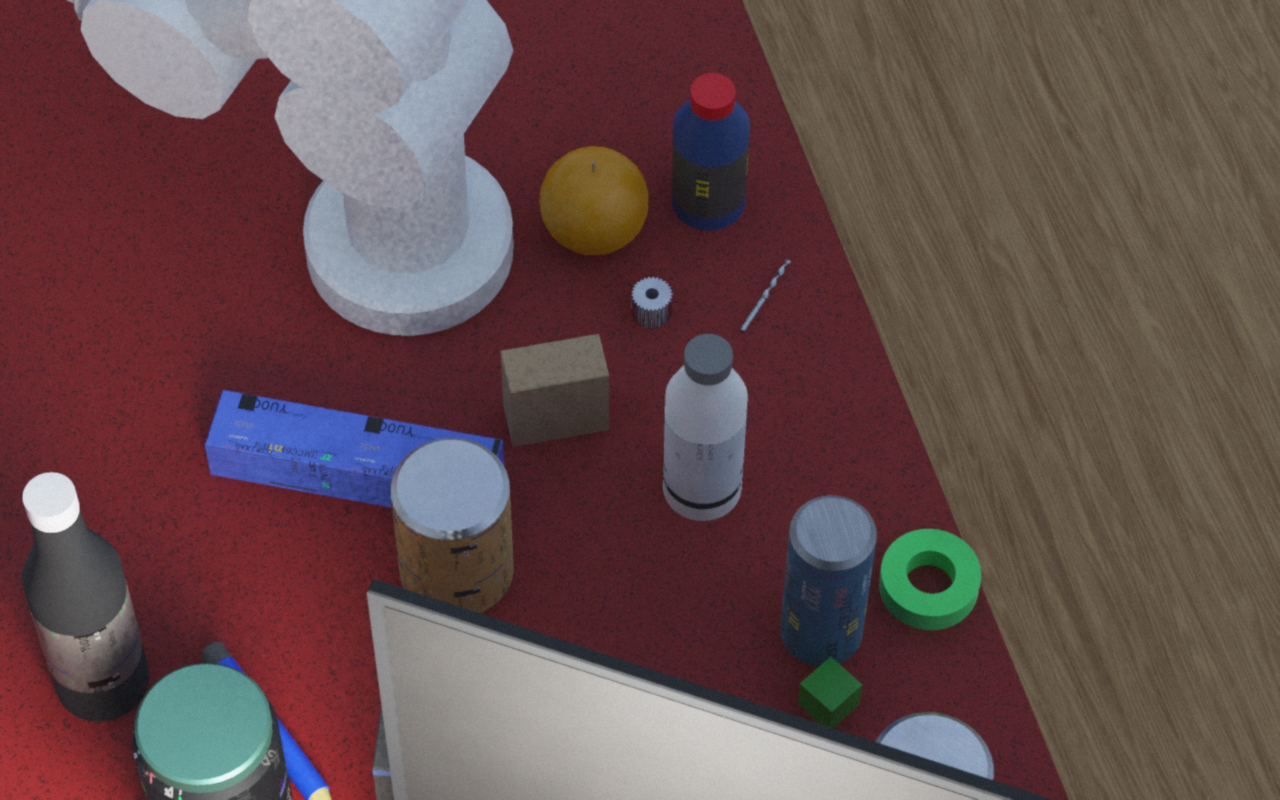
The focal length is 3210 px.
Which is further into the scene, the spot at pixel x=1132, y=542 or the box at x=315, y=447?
The spot at pixel x=1132, y=542
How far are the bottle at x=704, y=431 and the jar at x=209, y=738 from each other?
Around 1.2 ft
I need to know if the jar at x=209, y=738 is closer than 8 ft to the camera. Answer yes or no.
Yes
